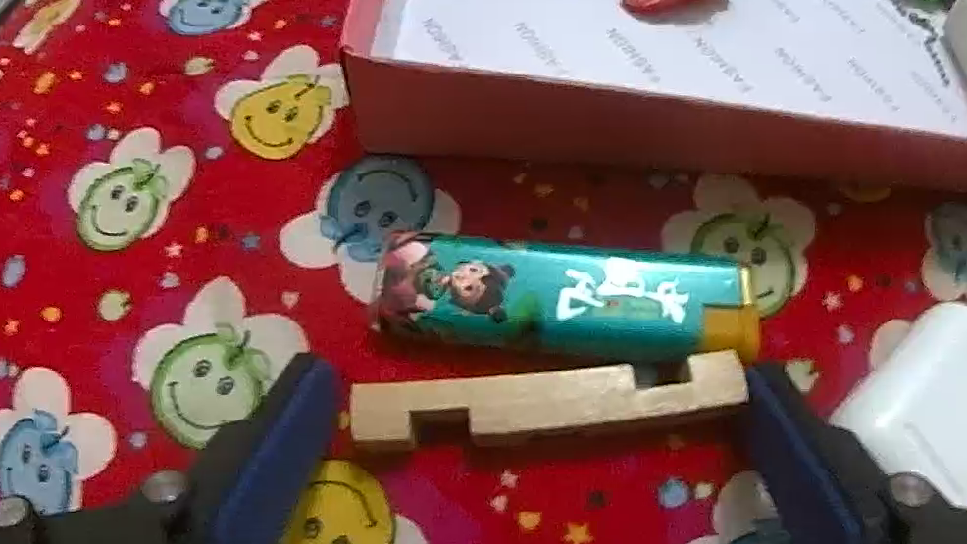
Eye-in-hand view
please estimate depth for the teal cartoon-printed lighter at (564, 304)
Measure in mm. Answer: 117 mm.
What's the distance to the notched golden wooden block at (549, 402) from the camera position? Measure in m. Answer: 0.107 m.
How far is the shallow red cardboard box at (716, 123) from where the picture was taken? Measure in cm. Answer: 12.3 cm.
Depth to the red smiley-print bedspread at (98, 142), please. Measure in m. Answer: 0.141 m.
